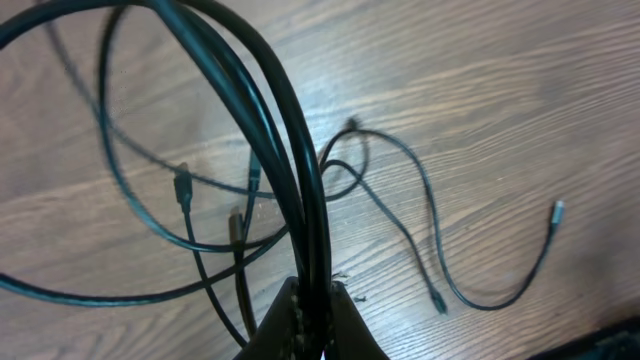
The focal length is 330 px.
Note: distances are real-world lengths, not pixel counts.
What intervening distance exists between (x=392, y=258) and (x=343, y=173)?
0.378 ft

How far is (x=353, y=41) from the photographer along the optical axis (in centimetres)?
36.7

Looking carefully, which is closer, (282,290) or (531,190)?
(282,290)

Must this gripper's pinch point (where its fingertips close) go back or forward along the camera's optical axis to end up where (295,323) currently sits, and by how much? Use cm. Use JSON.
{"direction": "back", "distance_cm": 2.7}

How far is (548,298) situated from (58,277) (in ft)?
1.861

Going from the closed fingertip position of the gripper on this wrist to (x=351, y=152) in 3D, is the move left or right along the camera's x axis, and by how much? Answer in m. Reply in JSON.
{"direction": "right", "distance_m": 0.035}

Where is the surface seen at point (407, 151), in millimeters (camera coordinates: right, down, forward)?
(100, -34, 377)

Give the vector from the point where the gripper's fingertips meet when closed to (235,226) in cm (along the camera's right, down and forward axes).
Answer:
(-9.4, 1.7, 26.3)

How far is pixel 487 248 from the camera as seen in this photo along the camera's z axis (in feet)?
1.285

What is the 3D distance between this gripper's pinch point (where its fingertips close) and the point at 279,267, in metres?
0.281

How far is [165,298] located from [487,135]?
1.354ft

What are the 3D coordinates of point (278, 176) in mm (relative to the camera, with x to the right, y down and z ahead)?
(-12, -1, 88)

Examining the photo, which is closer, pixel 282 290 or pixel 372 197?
pixel 282 290

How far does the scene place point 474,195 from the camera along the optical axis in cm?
38.8

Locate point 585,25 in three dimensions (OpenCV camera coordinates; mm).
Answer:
(326, -192, 398)

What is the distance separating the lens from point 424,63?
14.83 inches

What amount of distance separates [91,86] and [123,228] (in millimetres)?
153

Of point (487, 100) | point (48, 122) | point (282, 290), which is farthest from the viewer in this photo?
point (487, 100)

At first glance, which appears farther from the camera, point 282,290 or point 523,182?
point 523,182

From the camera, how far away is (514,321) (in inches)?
15.70

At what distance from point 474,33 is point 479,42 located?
1.2 cm

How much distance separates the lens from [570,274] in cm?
40.5

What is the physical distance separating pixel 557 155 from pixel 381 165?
22.5cm

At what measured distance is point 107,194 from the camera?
1.123 feet

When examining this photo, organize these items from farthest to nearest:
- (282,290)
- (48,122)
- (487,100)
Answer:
(487,100) → (48,122) → (282,290)

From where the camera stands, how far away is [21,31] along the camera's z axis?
32.9 centimetres

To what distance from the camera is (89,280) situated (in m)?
0.343
